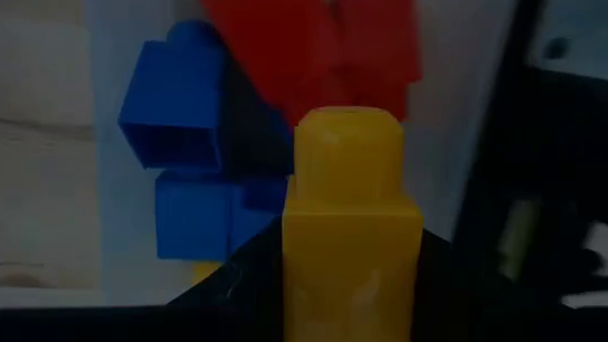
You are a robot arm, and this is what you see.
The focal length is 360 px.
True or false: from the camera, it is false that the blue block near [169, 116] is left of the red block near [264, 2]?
false
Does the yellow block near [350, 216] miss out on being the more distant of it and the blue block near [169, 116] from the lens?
yes
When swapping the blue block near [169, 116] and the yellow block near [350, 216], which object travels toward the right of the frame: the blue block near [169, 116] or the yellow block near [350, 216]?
the blue block
